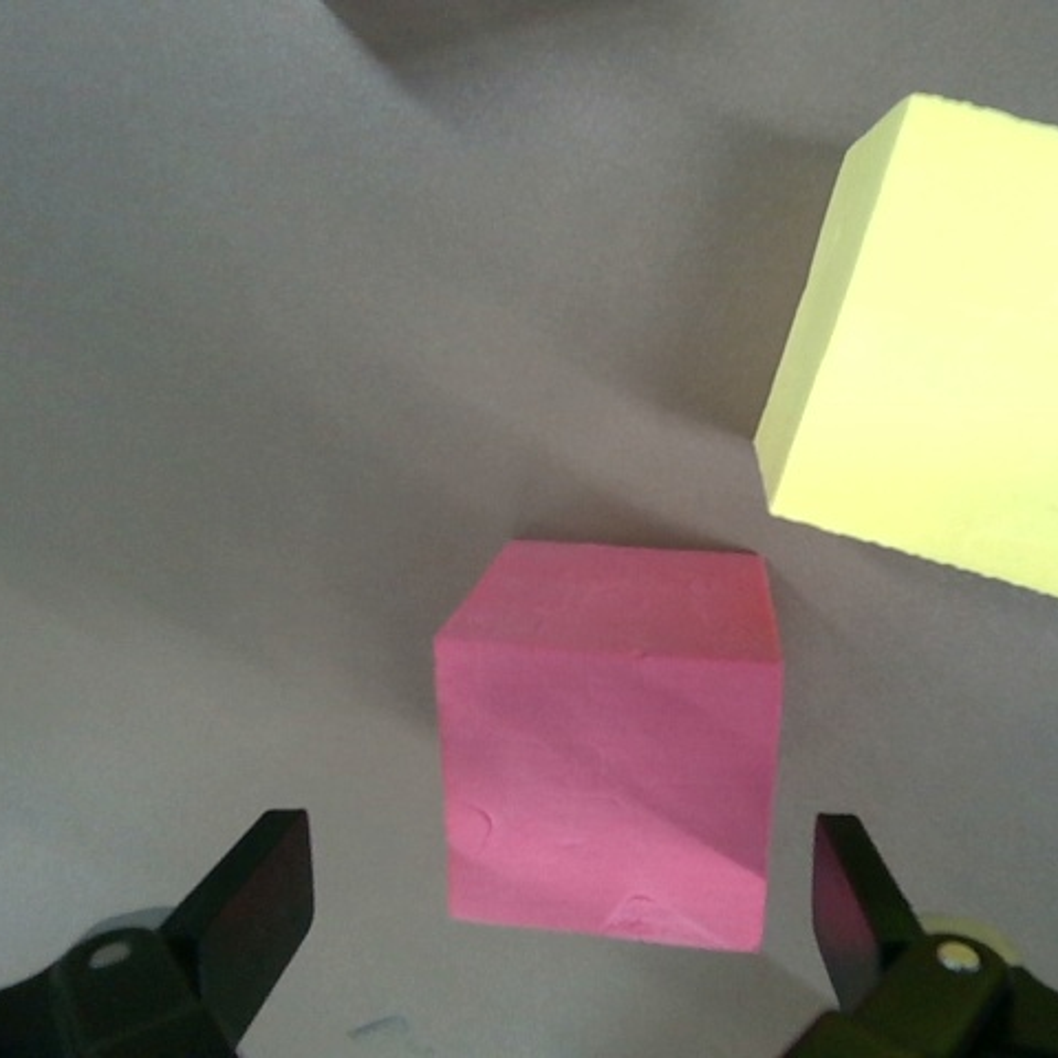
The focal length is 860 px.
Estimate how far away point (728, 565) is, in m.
0.19
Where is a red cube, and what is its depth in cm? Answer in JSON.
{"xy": [609, 739], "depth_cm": 14.7}
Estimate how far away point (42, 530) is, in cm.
21.5
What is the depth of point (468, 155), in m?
0.18
